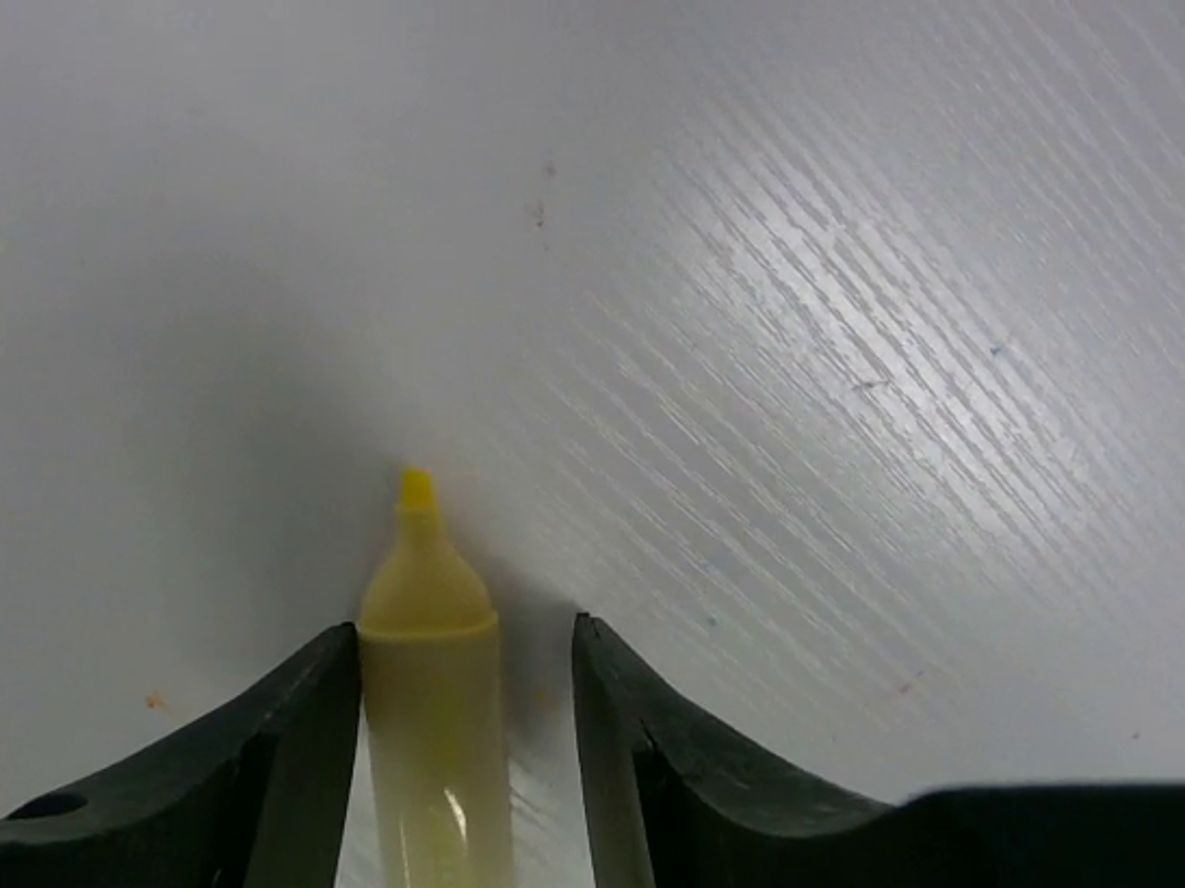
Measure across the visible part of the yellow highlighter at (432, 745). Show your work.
Real span ≈ 2.3 cm
Edge pixels: (370, 750), (504, 741)
Span in pixels = √((504 − 370)² + (750 − 741)²) = 134 px
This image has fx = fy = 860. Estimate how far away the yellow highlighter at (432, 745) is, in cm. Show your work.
Depth = focal length × real span / span in pixels = 860 × 2.3 / 134 = 14.8 cm
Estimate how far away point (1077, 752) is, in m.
0.157
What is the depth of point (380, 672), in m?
0.138
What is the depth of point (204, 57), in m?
0.127
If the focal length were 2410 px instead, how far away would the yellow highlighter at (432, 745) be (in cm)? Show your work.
Depth = focal length × real span / span in pixels = 2410 × 2.3 / 134 = 41.4 cm
